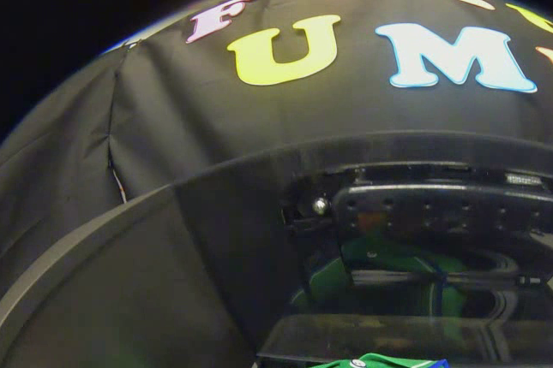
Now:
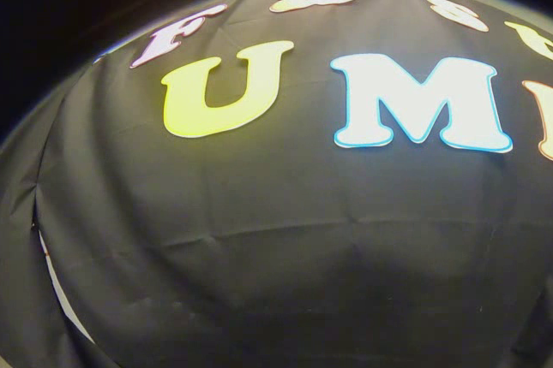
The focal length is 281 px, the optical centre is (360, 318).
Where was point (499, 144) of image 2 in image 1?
[526, 86]
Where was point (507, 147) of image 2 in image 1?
[532, 89]
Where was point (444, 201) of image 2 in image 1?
[489, 126]
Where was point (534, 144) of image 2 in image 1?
out of view
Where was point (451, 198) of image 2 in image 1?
[495, 124]
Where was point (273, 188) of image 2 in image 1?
[343, 117]
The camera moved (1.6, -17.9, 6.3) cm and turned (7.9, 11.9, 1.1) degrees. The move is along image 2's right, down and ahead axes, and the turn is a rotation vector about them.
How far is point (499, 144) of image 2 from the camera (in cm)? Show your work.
Same point in image 1: (526, 86)
Lens distortion: too large to triangulate
Estimated depth ≈ 41.7 cm
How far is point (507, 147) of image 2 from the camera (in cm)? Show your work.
Same point in image 1: (532, 89)
Lens distortion: too large to triangulate
Estimated depth ≈ 41.9 cm
